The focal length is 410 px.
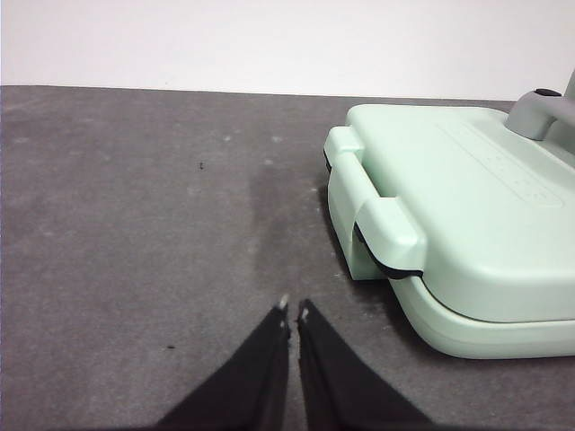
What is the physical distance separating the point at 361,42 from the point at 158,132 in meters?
0.370

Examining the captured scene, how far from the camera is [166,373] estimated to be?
238 millimetres

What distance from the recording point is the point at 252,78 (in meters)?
0.684

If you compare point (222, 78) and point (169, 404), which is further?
point (222, 78)

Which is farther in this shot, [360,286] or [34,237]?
[34,237]

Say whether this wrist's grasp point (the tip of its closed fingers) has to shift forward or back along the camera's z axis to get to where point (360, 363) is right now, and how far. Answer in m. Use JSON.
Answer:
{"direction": "back", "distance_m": 0.039}

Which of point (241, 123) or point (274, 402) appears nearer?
point (274, 402)

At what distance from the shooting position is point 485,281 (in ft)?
0.672

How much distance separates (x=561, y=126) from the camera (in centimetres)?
32.2

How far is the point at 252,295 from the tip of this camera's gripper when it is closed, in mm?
176

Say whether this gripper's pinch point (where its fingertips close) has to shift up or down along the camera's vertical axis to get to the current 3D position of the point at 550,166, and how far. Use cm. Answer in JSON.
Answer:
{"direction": "up", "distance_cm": 6.5}

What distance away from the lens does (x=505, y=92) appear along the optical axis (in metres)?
0.762

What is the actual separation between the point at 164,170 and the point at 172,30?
0.303 metres

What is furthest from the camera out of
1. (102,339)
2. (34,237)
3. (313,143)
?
(313,143)

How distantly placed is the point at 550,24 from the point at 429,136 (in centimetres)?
55.9

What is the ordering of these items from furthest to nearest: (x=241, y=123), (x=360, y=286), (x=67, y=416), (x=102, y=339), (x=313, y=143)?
(x=241, y=123)
(x=313, y=143)
(x=360, y=286)
(x=102, y=339)
(x=67, y=416)

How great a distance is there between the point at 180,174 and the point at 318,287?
0.215 metres

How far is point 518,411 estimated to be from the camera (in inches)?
9.10

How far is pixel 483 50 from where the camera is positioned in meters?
0.713

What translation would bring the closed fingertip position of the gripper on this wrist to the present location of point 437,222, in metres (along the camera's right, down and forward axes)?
(0.081, -0.026, 0.111)

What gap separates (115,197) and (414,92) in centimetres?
55.9

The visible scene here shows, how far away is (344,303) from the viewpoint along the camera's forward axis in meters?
0.293

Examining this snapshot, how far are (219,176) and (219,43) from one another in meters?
0.313

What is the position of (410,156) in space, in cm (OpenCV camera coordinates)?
(8.5, -4.4, 30.2)

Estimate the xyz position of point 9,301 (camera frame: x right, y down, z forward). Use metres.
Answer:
(-0.191, 0.057, 0.274)

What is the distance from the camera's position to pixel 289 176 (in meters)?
0.450

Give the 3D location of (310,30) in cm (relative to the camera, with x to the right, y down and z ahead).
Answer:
(2.6, -29.8, 65.6)
